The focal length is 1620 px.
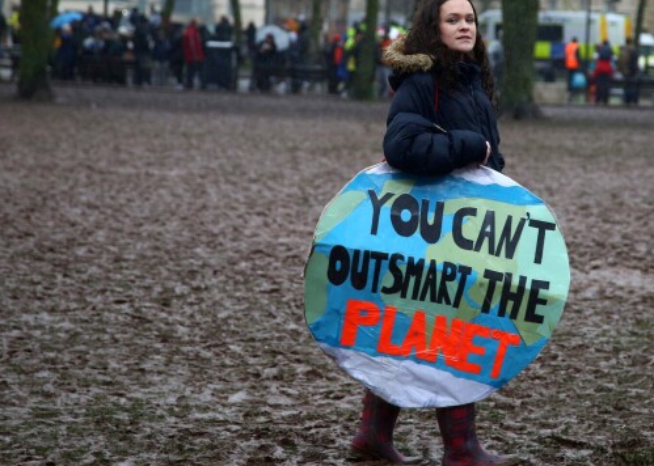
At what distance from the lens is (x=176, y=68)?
43.8m

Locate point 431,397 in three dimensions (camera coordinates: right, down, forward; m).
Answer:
(0.35, 0.55, 5.40)

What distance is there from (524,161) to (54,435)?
14.8 metres

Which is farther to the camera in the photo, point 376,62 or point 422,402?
point 376,62

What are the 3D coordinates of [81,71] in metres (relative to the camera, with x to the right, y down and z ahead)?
(-6.49, -4.29, 42.90)

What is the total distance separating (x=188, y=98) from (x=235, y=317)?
28.8 metres

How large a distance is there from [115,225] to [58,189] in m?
2.87

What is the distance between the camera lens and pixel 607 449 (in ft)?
19.6

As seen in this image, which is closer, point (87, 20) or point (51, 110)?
point (51, 110)

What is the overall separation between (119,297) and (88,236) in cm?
283

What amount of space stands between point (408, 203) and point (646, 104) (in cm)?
4108

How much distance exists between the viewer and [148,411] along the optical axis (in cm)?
655

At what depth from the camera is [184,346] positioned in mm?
8006

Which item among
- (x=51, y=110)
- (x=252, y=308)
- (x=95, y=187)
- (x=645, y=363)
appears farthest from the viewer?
(x=51, y=110)

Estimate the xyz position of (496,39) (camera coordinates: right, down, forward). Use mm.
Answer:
(6480, -7409, 61921)

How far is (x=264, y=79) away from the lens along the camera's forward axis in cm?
4374

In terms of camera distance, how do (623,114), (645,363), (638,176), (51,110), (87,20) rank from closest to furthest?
(645,363) → (638,176) → (51,110) → (623,114) → (87,20)

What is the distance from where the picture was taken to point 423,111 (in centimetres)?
554

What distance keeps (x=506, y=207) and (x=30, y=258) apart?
239 inches

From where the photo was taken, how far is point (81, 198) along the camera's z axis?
48.4 feet

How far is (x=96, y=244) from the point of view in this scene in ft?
38.5

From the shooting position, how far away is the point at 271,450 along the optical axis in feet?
19.4

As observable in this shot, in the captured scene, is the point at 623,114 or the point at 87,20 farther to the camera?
the point at 87,20
